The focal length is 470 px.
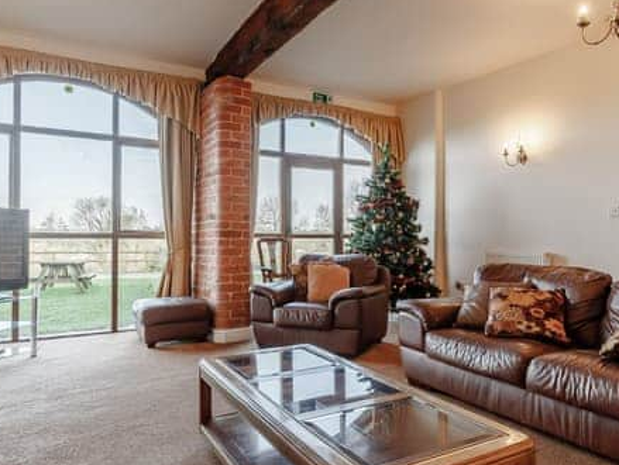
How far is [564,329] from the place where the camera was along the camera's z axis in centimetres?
272

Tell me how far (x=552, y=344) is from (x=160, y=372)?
2.69 metres

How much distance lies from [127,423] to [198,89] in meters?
3.65

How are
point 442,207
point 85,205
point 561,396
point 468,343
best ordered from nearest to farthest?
1. point 561,396
2. point 468,343
3. point 85,205
4. point 442,207

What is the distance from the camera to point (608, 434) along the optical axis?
2.05m

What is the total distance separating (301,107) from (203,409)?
13.9 ft

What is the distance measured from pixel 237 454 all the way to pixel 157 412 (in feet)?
3.04

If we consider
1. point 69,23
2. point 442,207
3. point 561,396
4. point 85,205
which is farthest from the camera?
point 442,207

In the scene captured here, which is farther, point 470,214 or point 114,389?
point 470,214

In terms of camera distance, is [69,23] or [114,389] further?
[69,23]

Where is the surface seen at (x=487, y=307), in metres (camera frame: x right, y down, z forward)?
(1.16, 0.49, 3.04)

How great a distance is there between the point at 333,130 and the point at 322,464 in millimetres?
5379

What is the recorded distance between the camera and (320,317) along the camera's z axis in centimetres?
392

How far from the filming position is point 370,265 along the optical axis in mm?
4546

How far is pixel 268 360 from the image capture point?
8.26 feet

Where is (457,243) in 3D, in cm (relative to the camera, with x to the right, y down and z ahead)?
(184, 13, 579)

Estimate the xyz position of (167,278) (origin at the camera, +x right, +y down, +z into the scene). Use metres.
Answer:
(-1.52, 0.49, 5.06)

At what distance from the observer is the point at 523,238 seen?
503 cm

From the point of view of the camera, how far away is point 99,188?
4911 mm

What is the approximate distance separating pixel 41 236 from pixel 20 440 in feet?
8.83

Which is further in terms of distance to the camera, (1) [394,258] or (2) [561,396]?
(1) [394,258]

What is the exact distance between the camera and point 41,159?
4.65 m

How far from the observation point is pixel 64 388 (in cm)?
322
